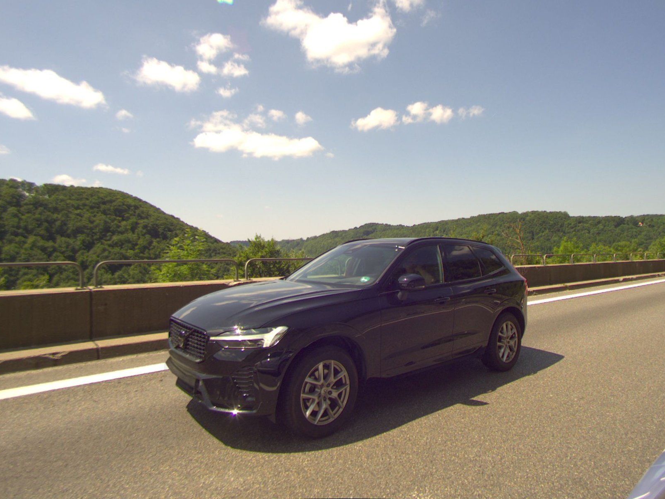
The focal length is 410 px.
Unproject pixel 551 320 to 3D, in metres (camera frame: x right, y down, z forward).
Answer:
(4.54, 1.42, 8.40)

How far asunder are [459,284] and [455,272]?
17 cm

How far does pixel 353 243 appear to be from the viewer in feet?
17.5

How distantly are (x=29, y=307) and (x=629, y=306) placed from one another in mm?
12692

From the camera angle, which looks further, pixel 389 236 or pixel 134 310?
pixel 134 310

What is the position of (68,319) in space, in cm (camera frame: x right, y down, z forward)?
(-377, 97, 606)

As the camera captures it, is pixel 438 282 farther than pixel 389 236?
No

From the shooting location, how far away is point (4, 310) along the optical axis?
18.5 ft

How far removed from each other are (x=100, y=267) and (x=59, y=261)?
0.54 meters

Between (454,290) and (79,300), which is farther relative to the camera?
(79,300)

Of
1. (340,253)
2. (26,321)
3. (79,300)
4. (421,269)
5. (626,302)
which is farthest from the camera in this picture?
(626,302)

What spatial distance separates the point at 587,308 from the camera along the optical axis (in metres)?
10.0

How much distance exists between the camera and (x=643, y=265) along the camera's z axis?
2165 centimetres

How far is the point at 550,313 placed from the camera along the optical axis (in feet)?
30.5

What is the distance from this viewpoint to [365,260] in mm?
5527

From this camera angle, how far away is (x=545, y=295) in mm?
12740

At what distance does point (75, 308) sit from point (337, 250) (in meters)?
3.94

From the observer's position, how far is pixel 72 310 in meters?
6.09

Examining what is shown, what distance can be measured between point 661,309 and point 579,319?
314cm

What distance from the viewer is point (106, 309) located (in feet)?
20.9

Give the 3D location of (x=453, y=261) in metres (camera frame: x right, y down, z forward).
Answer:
(1.38, 0.13, 4.62)

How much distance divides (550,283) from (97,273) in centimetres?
1411

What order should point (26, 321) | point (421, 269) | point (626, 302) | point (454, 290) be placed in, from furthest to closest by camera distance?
1. point (626, 302)
2. point (26, 321)
3. point (421, 269)
4. point (454, 290)
